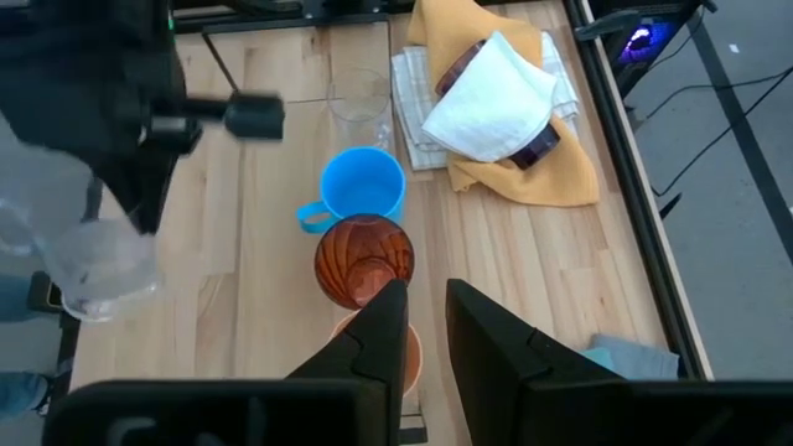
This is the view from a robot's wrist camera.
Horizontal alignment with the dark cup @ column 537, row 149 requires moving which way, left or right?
Right
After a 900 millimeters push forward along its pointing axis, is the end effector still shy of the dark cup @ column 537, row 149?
No
